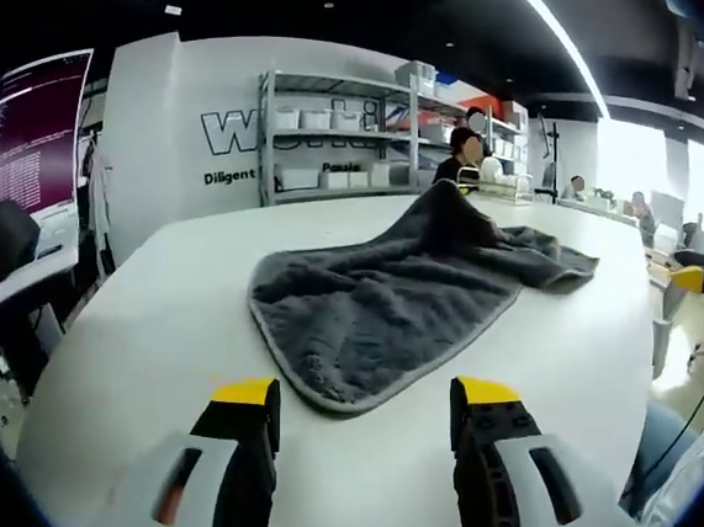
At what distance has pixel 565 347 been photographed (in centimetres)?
17.0

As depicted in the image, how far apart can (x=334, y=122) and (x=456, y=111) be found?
6.311 feet

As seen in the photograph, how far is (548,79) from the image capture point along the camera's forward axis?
275.4cm

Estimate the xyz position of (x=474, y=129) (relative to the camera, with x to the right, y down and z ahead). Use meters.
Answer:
(1.424, -1.595, 2.552)

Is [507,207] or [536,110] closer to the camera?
[507,207]

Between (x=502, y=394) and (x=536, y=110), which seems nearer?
(x=502, y=394)

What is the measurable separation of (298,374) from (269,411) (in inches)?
3.11

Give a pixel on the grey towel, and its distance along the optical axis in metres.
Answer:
(390, 292), 0.256 metres

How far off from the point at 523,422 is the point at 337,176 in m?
2.69

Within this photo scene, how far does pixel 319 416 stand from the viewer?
138 mm

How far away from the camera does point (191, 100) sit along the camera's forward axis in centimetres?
188.3

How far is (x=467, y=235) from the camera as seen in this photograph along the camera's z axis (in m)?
0.37

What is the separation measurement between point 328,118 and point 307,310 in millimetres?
2516

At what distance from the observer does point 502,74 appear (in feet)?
9.88

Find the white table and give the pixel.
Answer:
(149, 341)

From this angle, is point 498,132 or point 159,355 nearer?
point 159,355

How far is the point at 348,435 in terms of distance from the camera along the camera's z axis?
0.410 ft

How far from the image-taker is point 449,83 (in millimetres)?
3375

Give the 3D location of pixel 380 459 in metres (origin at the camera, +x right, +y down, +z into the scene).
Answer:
(0.014, 0.103, 0.108)
